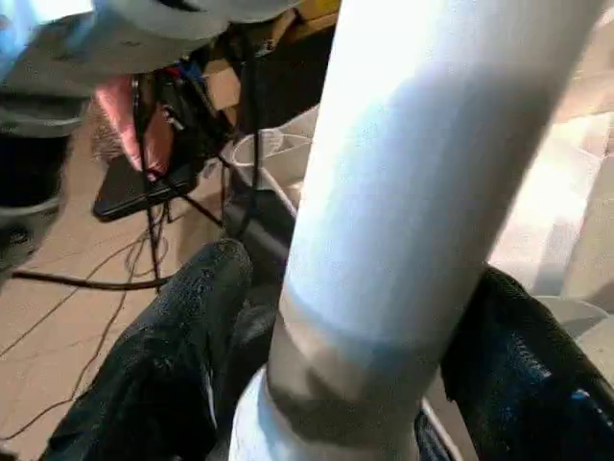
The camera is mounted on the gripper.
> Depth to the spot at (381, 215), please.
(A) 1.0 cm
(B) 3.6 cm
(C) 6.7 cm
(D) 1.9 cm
(C)
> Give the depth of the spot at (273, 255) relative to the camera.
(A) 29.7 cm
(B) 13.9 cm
(A)
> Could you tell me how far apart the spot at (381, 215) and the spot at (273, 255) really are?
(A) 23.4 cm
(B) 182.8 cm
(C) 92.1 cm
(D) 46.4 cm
(A)
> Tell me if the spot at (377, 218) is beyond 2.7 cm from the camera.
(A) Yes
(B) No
(A)
